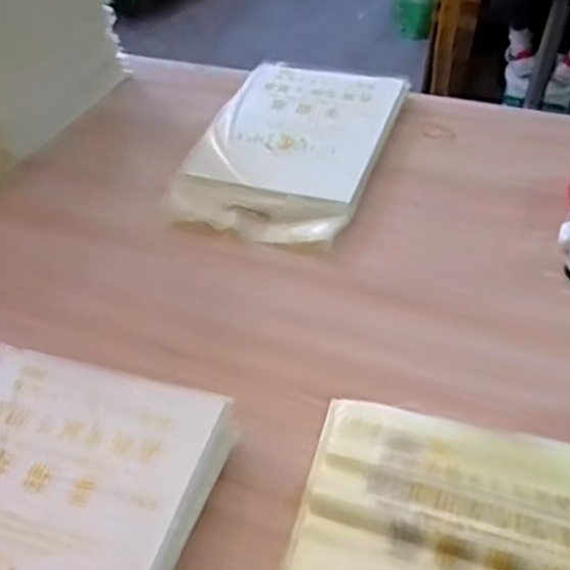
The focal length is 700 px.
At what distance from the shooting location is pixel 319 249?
0.960 metres

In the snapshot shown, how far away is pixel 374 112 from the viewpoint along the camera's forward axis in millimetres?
1159

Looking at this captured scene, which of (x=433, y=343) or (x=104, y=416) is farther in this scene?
(x=433, y=343)

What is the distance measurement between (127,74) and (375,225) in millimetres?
614

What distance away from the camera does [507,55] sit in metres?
2.439

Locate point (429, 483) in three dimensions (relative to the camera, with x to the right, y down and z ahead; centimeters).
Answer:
(14.2, 19.9, 69.1)

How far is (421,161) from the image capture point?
108.5cm

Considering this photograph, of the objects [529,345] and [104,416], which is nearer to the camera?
[104,416]

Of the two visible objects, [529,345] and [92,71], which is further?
[92,71]

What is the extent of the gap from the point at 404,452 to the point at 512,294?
0.302 metres

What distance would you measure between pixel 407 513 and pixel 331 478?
3.14 inches

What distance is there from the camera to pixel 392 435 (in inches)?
28.79

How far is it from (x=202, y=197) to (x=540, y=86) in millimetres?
1533

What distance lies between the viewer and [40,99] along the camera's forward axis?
1.143 m

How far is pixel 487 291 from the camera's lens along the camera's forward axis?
922 millimetres

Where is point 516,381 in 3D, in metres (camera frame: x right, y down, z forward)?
(0.280, 0.121, 0.874)

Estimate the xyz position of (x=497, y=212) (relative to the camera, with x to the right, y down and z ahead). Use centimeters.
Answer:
(28.2, -9.2, 98.8)

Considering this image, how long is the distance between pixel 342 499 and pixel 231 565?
0.413 feet

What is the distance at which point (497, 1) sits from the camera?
2.302 meters

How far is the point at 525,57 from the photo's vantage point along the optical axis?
2336 millimetres

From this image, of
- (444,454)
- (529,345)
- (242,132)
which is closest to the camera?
(444,454)

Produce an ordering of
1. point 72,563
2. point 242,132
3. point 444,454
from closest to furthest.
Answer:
1. point 72,563
2. point 444,454
3. point 242,132

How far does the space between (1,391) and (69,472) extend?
0.441 ft
